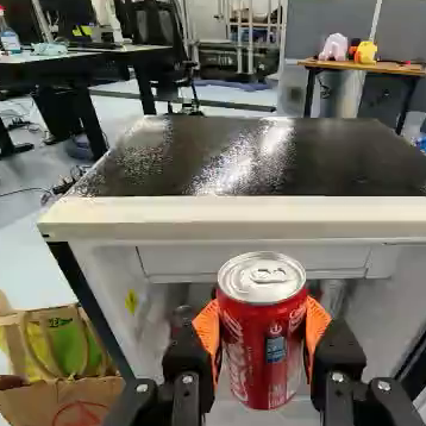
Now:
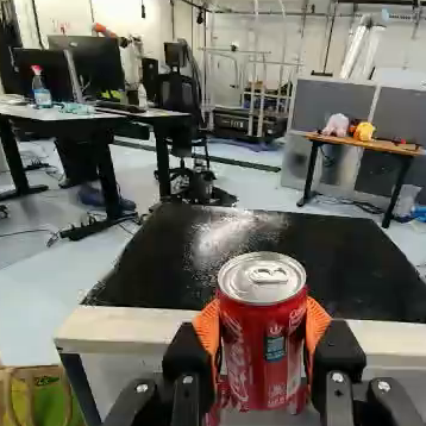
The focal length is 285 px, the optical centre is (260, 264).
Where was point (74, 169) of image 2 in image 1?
[56, 121]
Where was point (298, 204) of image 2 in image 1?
hidden
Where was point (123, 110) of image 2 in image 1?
[97, 47]
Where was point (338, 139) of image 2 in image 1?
[337, 64]
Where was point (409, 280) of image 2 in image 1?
[418, 164]
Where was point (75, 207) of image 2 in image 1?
[64, 163]
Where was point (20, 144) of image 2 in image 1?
out of view
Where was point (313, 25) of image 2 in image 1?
out of view
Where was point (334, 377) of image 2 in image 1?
on the gripper
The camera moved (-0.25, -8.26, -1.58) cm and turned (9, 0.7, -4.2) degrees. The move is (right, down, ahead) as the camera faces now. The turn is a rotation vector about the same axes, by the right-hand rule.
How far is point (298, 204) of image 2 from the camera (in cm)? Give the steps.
In image 1: hidden, so can't triangulate
Estimated depth ≈ 302.5 cm
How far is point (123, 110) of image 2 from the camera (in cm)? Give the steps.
In image 1: (97, 47)
Lens distortion: too large to triangulate
Estimated depth ≈ 198.4 cm
